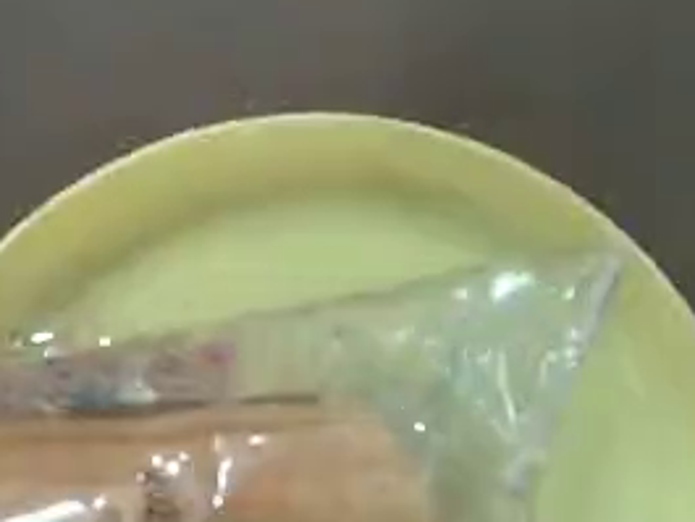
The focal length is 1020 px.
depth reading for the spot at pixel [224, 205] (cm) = 21.7
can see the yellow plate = 1
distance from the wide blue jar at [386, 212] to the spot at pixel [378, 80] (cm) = wide blue jar not visible
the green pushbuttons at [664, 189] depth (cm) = not in the image
